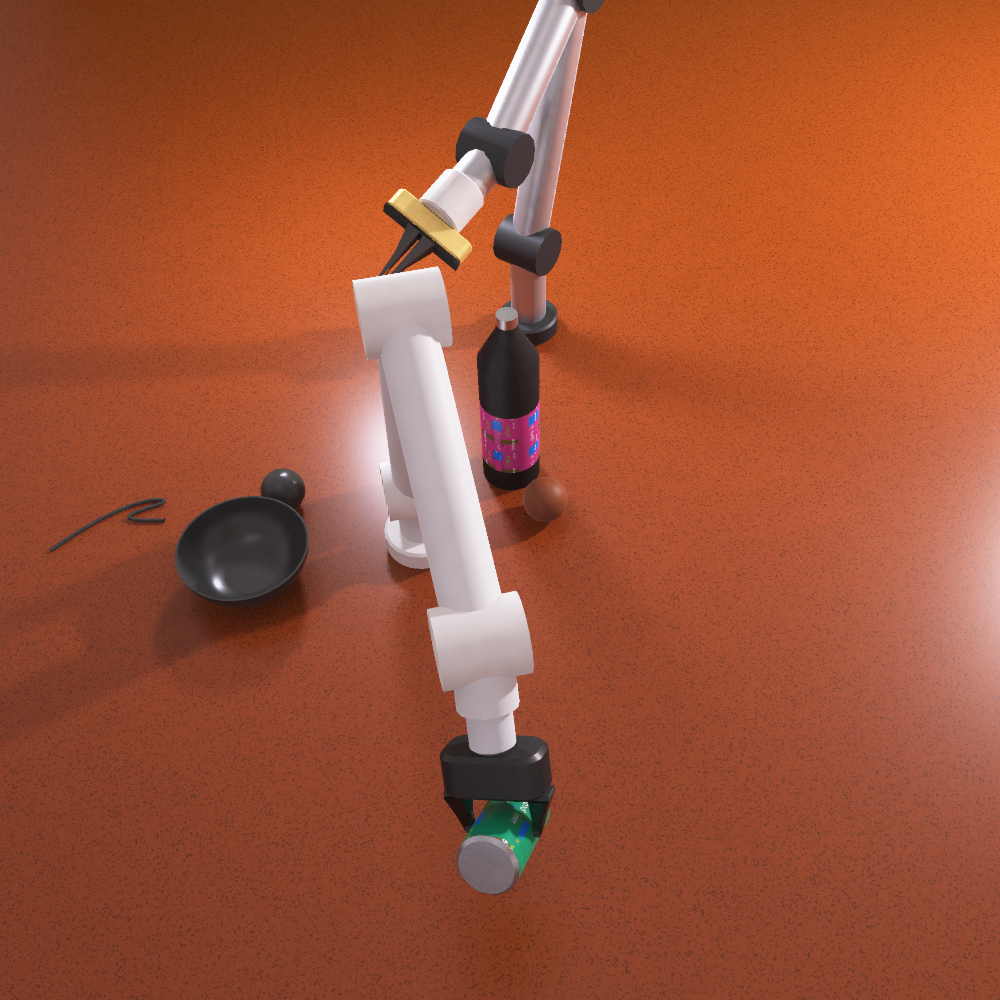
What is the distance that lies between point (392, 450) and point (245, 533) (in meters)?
0.356

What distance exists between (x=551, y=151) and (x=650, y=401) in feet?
1.400

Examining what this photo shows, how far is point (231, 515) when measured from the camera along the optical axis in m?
1.609

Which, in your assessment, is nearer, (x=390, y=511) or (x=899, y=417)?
(x=390, y=511)

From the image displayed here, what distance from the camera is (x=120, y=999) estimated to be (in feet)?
3.961

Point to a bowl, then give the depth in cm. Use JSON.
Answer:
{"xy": [242, 551], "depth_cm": 160.8}

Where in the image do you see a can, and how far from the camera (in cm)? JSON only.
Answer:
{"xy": [497, 847], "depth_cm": 106.3}

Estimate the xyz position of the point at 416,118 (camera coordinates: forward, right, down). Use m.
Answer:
(2.387, -0.183, -0.835)

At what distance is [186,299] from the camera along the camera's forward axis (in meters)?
2.002

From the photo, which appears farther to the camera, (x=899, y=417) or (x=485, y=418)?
(x=899, y=417)

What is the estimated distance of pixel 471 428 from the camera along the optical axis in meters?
1.766

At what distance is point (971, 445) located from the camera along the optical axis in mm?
1710

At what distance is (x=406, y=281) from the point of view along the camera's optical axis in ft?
3.650

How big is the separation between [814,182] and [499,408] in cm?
103.1

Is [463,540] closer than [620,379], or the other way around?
[463,540]

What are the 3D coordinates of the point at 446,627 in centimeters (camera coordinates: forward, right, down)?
(104.3, -5.1, 12.2)

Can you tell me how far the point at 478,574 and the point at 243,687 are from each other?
54.3 cm

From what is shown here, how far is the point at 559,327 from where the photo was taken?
1921 mm

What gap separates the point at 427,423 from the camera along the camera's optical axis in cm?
108.9
